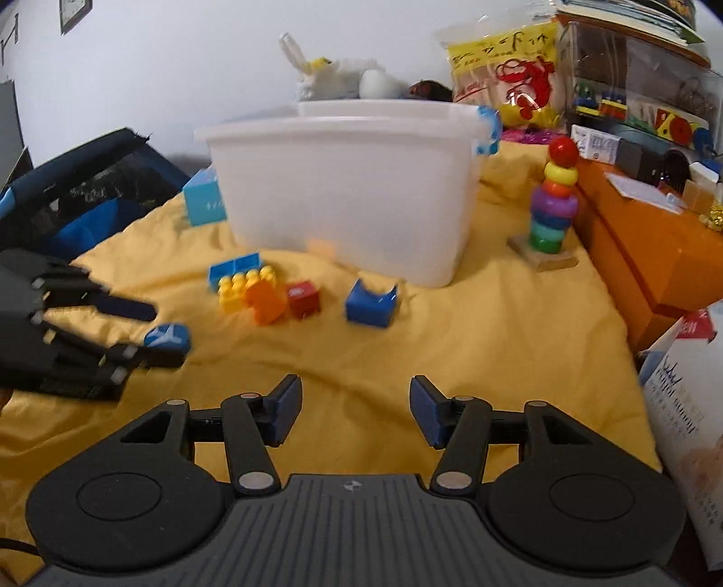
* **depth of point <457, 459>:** 64 millimeters
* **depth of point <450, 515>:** 45 millimeters
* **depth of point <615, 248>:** 262 millimeters
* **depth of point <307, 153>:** 252 millimeters
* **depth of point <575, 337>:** 213 millimeters
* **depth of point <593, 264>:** 308 millimeters
